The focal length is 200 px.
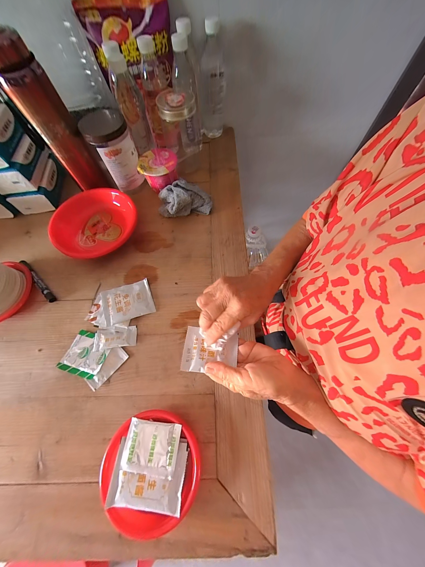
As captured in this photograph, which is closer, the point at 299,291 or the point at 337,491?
the point at 299,291

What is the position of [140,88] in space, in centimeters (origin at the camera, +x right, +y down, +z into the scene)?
(-17.1, -46.6, 46.9)

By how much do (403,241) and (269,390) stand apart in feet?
0.650

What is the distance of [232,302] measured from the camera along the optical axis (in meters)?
0.257

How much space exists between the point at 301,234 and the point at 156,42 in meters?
0.508

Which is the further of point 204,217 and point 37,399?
point 204,217

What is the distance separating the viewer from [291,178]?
2.724 ft

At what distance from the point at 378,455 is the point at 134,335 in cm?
38.8

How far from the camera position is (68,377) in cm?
36.2

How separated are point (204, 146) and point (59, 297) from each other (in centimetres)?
57.2

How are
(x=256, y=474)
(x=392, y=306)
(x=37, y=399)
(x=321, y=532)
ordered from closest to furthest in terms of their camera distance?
(x=392, y=306), (x=256, y=474), (x=37, y=399), (x=321, y=532)

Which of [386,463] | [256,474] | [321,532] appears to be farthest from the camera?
[321,532]

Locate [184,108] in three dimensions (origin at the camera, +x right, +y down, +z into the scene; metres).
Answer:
(-0.060, -0.379, 0.427)

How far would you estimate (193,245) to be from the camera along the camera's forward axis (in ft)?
1.536

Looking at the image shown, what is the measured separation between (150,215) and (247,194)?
60.5cm

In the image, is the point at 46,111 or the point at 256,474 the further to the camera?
the point at 46,111

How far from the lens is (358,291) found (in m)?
0.199

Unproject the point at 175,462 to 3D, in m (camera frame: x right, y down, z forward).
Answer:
(-0.056, 0.269, 0.296)

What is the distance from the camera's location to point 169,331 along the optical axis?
388 mm

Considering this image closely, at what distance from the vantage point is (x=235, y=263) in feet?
1.464

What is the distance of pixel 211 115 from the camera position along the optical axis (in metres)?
0.582

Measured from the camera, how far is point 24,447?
1.047 ft

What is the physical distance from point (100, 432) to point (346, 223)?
1.582 feet
